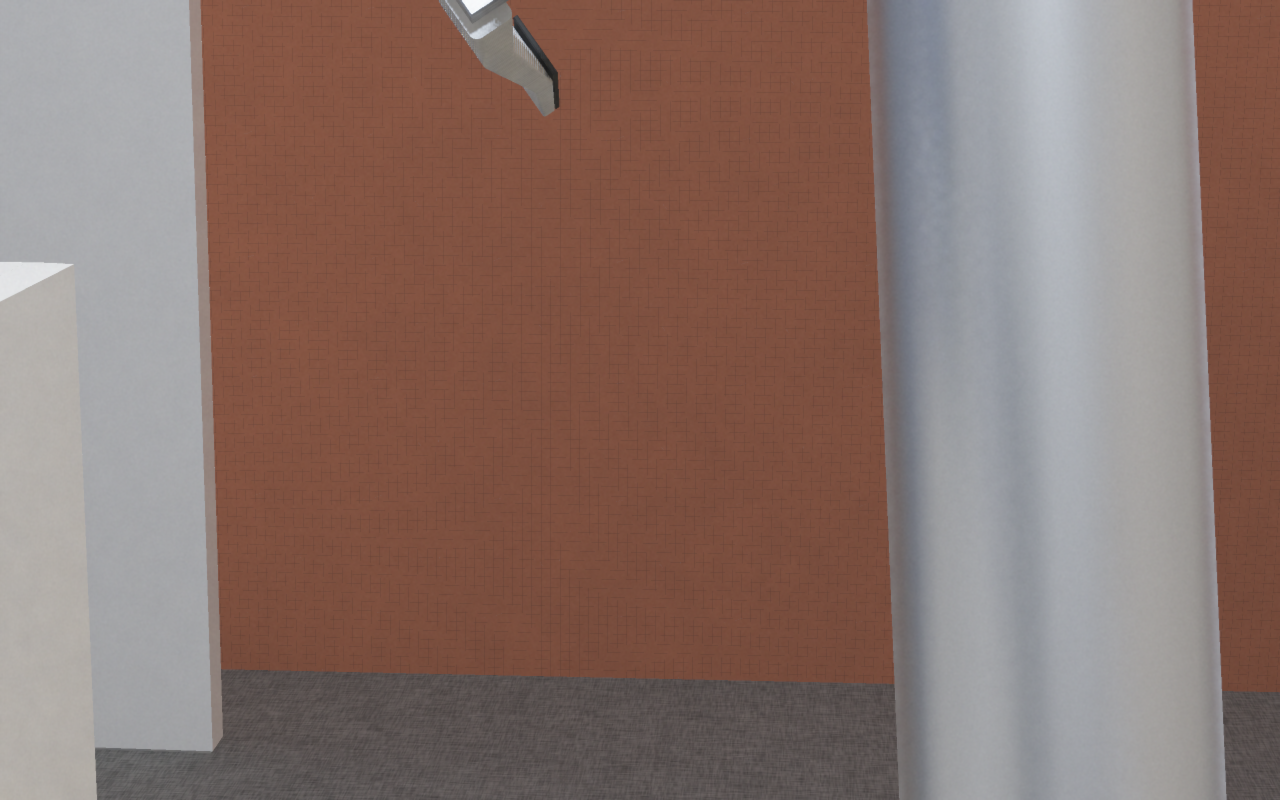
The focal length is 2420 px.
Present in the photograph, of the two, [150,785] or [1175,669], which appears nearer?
[1175,669]

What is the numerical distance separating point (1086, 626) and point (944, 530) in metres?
0.026

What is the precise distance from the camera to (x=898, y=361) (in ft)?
1.248

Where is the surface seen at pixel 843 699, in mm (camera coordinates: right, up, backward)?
(261, -384, -3107)

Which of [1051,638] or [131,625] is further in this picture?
[131,625]

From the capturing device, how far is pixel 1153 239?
36.9cm

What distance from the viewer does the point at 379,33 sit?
118.70 inches

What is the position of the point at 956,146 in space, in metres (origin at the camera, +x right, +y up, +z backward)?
(0.048, 0.039, -0.369)

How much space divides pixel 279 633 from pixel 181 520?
0.394 meters

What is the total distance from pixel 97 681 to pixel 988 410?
2.638 metres

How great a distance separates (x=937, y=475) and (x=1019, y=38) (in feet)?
0.221

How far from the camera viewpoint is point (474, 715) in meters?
3.037

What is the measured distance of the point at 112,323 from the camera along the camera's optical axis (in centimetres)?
279.2

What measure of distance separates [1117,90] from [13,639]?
0.188 meters

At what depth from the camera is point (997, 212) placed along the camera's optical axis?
1.201 feet

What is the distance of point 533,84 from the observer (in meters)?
0.663

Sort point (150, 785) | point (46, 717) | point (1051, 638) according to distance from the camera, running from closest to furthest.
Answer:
1. point (1051, 638)
2. point (46, 717)
3. point (150, 785)

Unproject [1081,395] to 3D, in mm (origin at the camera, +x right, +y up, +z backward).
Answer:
(66, 1, -364)

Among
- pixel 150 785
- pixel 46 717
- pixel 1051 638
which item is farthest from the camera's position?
pixel 150 785

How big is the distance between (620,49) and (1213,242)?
2.552 ft

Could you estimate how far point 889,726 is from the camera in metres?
3.011

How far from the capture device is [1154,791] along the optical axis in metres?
0.365
